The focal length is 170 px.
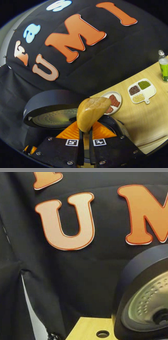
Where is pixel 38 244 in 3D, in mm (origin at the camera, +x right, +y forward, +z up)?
(-277, 976, 82)

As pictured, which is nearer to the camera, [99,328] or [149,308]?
[149,308]

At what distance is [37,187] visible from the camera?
85.6 cm

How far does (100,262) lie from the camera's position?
32.03 inches

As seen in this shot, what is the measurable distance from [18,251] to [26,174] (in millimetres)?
571

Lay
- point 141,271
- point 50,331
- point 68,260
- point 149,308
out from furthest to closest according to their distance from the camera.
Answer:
1. point 50,331
2. point 68,260
3. point 149,308
4. point 141,271

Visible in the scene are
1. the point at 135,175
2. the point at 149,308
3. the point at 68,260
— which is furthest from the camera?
the point at 68,260

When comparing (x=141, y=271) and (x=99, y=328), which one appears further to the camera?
(x=99, y=328)

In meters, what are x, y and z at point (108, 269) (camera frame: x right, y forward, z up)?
(0.122, 0.805, -0.073)

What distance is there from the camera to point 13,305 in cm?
87.6

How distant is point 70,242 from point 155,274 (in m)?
0.650

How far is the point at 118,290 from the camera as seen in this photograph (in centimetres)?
27.0

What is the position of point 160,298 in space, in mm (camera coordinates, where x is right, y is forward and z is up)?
(159, 293, -88)

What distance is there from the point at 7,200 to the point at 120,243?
0.738 metres

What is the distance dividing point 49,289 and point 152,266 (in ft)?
2.996

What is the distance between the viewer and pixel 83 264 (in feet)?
2.813

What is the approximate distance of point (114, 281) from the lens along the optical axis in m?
0.803

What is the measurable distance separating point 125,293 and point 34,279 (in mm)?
862

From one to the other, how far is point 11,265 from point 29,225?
0.305 metres

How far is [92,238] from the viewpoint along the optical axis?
803 millimetres

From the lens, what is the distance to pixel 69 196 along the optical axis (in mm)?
799

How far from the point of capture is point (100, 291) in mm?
850
